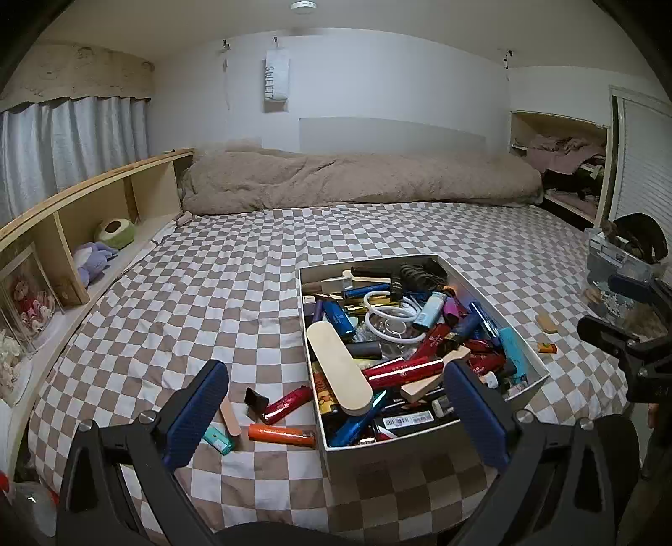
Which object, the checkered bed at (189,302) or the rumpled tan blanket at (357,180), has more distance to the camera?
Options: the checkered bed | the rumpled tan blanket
the rumpled tan blanket
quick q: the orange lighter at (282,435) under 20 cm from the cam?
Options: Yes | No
No
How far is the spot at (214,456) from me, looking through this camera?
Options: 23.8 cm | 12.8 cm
23.8 cm
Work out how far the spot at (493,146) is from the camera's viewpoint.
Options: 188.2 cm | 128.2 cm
128.2 cm
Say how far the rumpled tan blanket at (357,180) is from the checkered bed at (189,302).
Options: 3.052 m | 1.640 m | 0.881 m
0.881 m
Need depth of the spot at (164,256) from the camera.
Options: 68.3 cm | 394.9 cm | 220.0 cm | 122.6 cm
68.3 cm
